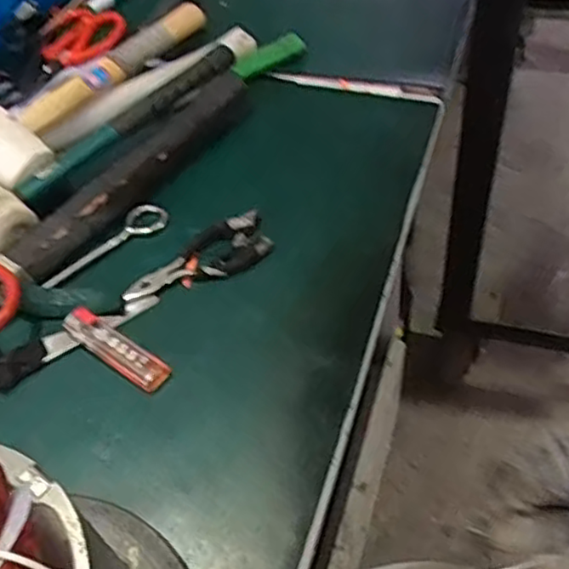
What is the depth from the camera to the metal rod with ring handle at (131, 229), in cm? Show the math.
Edge pixels: (42, 286), (169, 218)
Physical span across the view ≈ 11.6 cm
Span in the image = √((169 - 42)² + (286 - 218)²) = 144 px
Focal length ≈ 670 px
Depth = focal length · physical span / span in the image = 670 · 11.6 / 144 = 54.0 cm
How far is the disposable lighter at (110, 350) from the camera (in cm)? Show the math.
Edge pixels: (68, 315), (164, 384)
Physical span across the view ≈ 8.3 cm
Span in the image = √((164 - 68)² + (384 - 315)²) = 118 px
Depth = focal length · physical span / span in the image = 670 · 8.3 / 118 = 47.1 cm
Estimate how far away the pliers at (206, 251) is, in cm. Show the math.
Edge pixels: (121, 297), (263, 233)
Physical span across the view ≈ 11.9 cm
Span in the image = √((263 - 121)² + (297 - 233)²) = 156 px
Depth = focal length · physical span / span in the image = 670 · 11.9 / 156 = 51.1 cm
